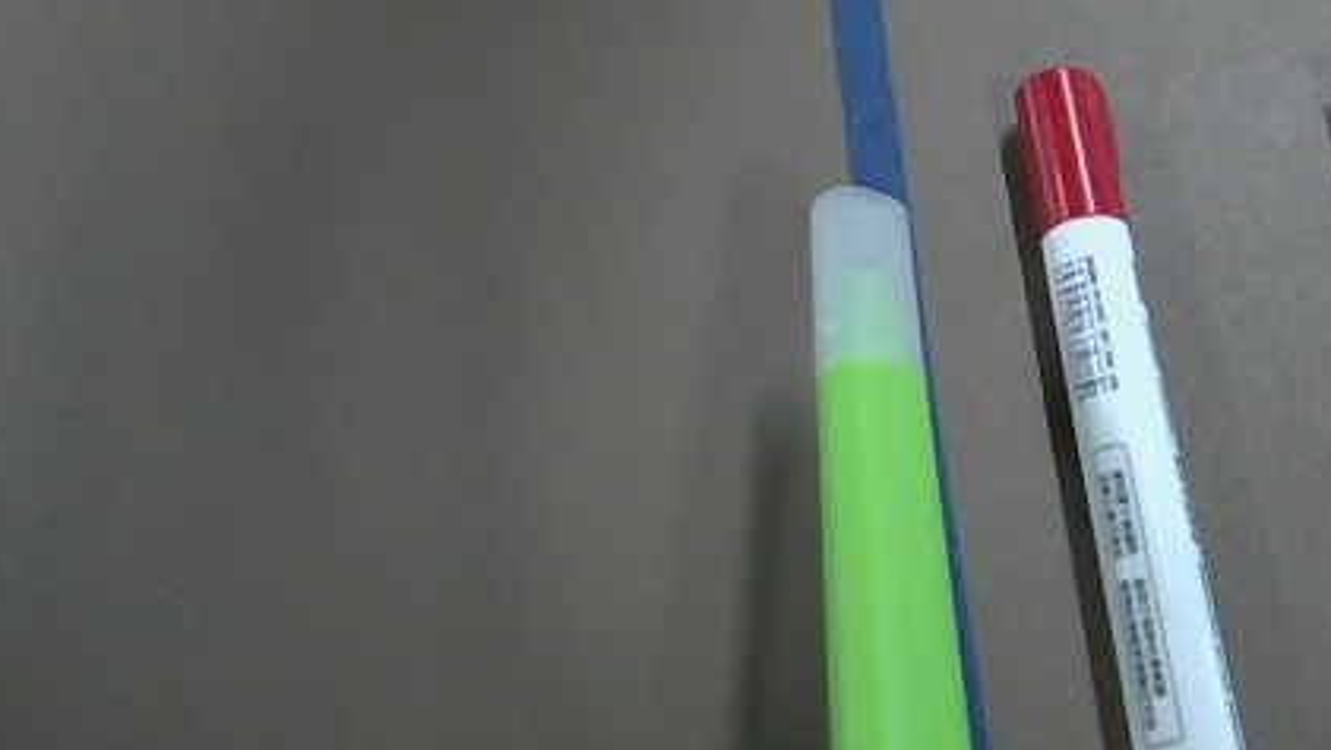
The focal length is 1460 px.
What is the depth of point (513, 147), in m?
0.277
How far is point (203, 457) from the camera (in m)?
0.253
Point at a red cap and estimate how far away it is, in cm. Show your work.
Position in the image: (1060, 106)
Opposite edges: (1026, 154), (1113, 139)
Apparent size = √((1113 − 1026)² + (154 − 139)²) = 88 px
Real size ≈ 1.5 cm
Distance from the camera = focal length × real size ÷ apparent size = 1460 × 1.5 ÷ 88 = 24.9 cm
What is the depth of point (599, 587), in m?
0.236
